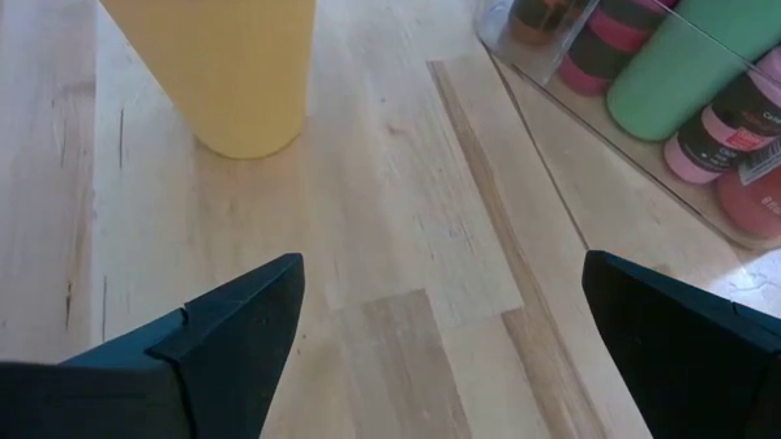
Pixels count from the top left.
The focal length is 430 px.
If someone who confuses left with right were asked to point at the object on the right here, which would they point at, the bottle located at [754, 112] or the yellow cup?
The yellow cup
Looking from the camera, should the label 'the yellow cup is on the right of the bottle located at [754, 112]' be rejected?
Yes
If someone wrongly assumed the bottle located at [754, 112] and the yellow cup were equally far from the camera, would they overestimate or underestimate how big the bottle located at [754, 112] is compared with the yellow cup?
Underestimate
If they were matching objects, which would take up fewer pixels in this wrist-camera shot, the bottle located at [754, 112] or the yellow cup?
The bottle
